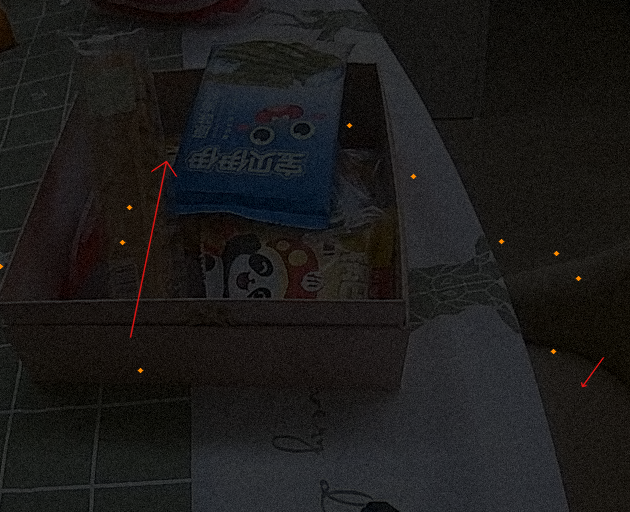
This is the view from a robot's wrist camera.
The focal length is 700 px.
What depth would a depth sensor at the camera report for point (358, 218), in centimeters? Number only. 36
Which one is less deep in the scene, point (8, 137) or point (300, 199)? point (300, 199)
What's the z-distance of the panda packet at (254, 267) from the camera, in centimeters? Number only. 36
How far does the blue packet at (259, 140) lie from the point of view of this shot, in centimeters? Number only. 38
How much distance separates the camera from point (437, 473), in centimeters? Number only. 32
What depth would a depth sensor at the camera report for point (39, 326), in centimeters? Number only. 32
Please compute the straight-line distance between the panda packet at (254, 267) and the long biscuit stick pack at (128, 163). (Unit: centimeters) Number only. 8
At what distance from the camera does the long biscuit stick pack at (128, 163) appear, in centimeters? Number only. 35
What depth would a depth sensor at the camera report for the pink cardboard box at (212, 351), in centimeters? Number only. 33
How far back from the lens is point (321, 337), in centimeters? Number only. 32
